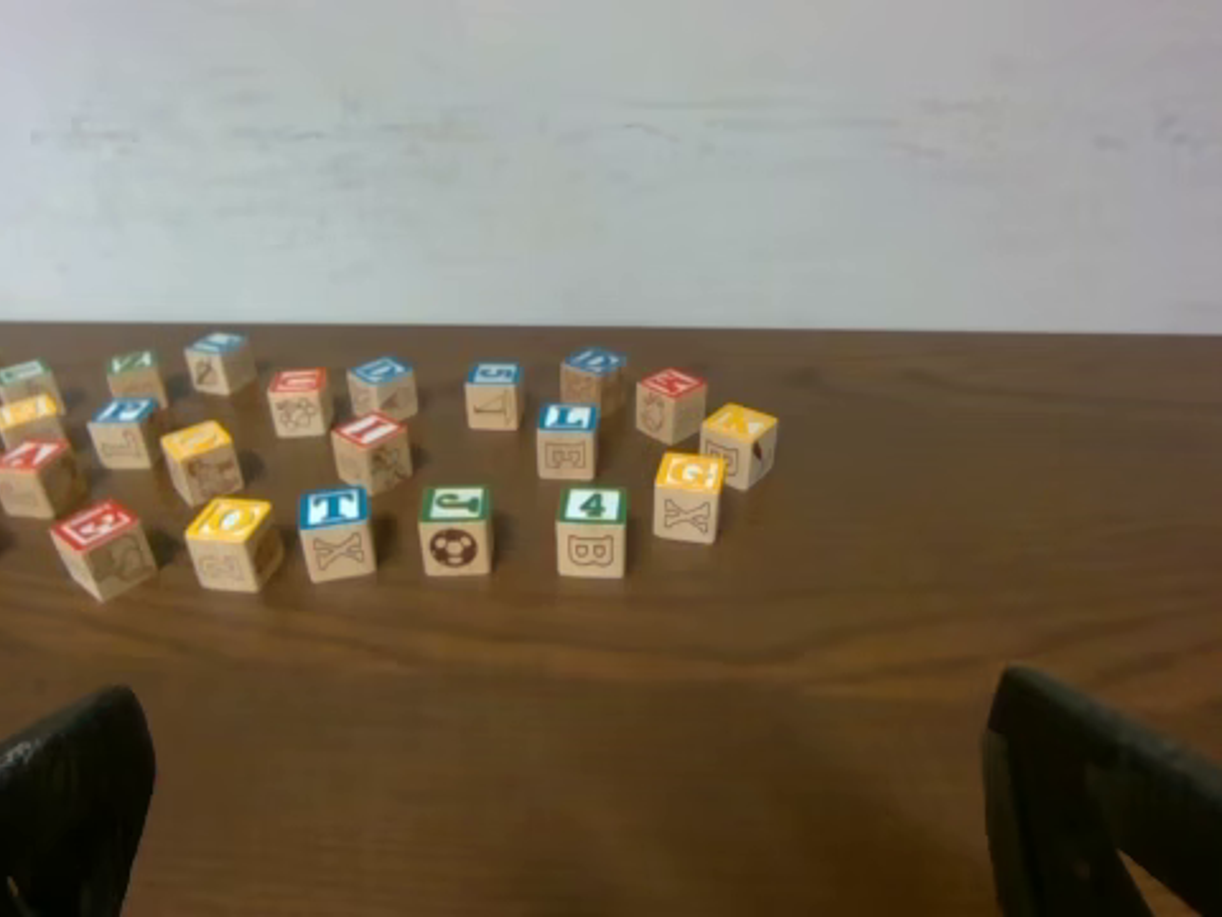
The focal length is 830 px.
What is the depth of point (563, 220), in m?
0.585
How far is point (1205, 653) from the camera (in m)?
0.326
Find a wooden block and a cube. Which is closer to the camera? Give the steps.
Wooden block: at (337, 526), depth ≈ 36.5 cm
Cube: at (739, 431), depth ≈ 42.1 cm
Depths: 36.5 < 42.1
Answer: wooden block
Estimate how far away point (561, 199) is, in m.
0.578
